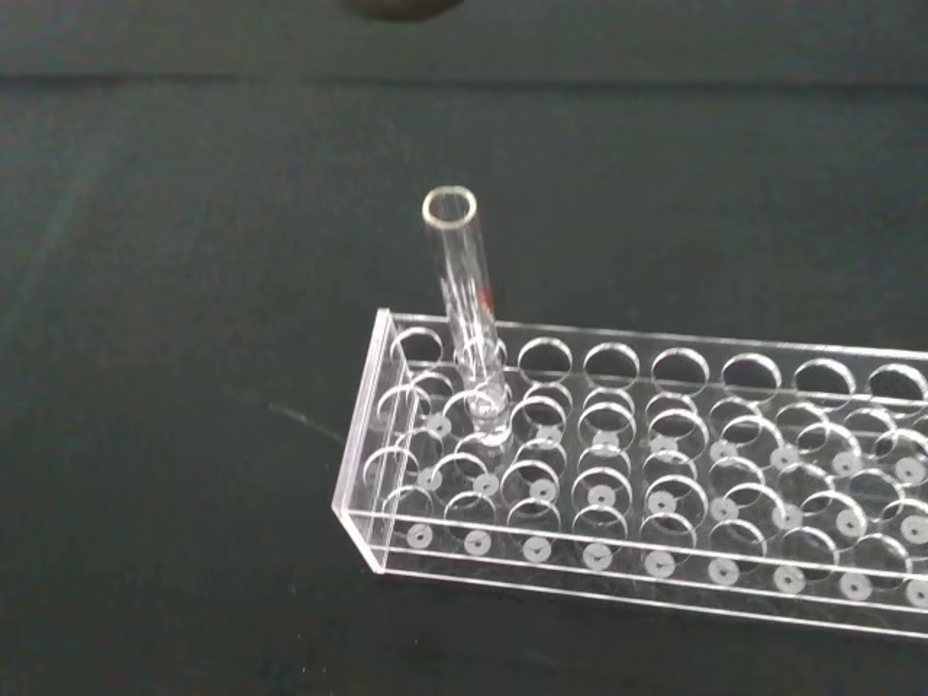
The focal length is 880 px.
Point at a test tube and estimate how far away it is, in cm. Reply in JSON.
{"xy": [450, 206], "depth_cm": 26.5}
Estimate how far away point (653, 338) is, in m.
0.319
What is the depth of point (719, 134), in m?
0.464
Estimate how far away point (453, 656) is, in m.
0.341
